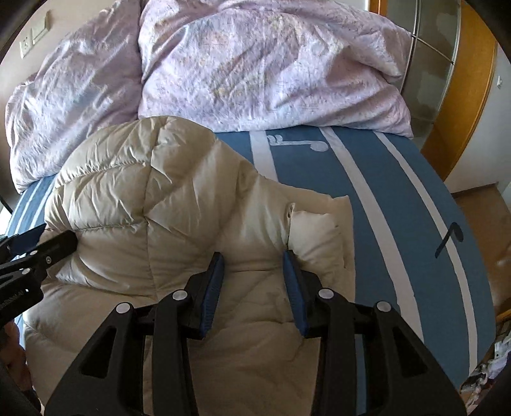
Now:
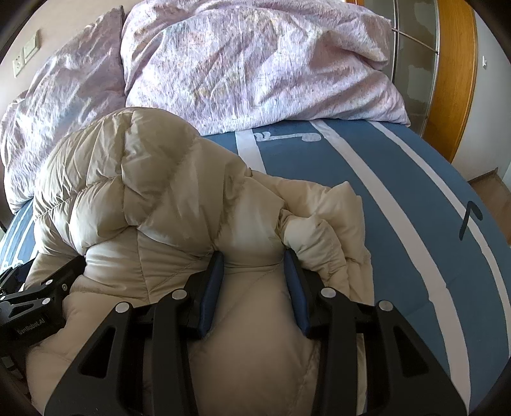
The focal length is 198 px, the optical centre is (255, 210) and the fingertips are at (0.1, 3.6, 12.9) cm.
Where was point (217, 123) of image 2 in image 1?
[233, 122]
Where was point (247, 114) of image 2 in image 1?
[262, 116]
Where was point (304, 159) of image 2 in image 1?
[310, 170]
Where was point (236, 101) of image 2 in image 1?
[253, 104]
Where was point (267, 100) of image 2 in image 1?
[283, 106]
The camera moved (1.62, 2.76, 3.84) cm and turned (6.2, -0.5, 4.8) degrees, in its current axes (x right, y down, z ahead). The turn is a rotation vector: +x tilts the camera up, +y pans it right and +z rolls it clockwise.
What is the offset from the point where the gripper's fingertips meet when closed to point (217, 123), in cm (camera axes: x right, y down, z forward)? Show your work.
Same point in image 1: (233, 122)
Lens distortion: small
Corrected for the turn = (233, 122) rotated by (-6.2, 0.5, -4.8) degrees = (229, 149)
Parallax in y = 149 - 123 = 26 px
Pixels from centre = 149 - 210 = -61 px
Depth = (focal length * move down - pixels from centre * move ahead) / parallax = (198 * 2.76 - (-61) * 3.84) / 26 = (546.48 - (-234.24)) / 26 = 780.72 / 26 = 30.0 cm
Right of the camera ~ -6.3 cm
Down from the camera ~ -14.4 cm
Offset = (right, down, depth) - fingertips = (-6.3, -14.4, 30.0) - (0.1, 3.6, 12.9) = (-6.4, -18.0, 17.1) cm
If I closed now, would that point be between the fingertips? no
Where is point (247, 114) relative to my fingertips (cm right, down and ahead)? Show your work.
Same point in image 1: (262, 116)
Lens distortion: small
Corrected for the turn = (262, 116) rotated by (-6.2, 0.5, -4.8) degrees = (257, 141)
Parallax in y = 141 - 114 = 27 px
Pixels from centre = 141 - 210 = -69 px
Depth = (focal length * move down - pixels from centre * move ahead) / parallax = (198 * 2.76 - (-69) * 3.84) / 27 = (546.48 - (-264.96)) / 27 = 811.44 / 27 = 30.1 cm
Right of the camera ~ -1.4 cm
Down from the camera ~ -16.1 cm
Offset = (right, down, depth) - fingertips = (-1.4, -16.1, 30.1) - (0.1, 3.6, 12.9) = (-1.5, -19.7, 17.2) cm
If I closed now, would that point be between the fingertips? no
